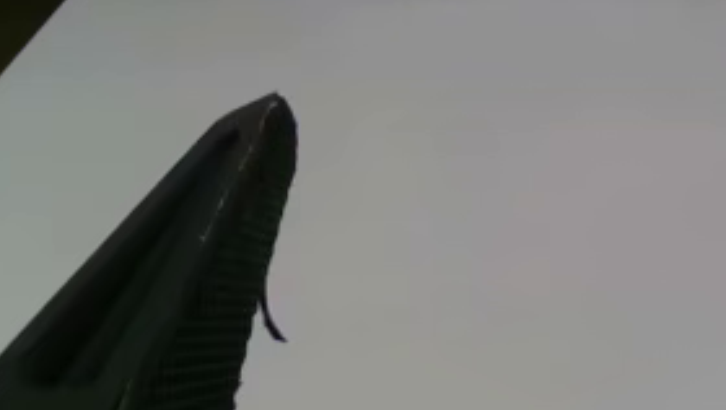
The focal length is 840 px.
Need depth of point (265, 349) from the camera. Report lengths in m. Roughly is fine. 0.30 m
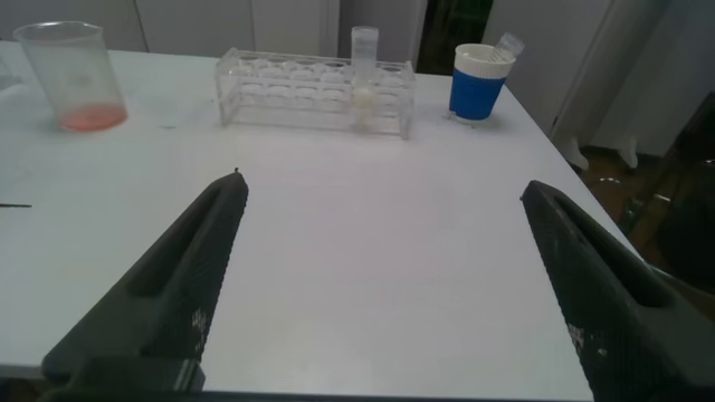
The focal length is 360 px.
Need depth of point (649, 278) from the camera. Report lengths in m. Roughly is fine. 0.08 m
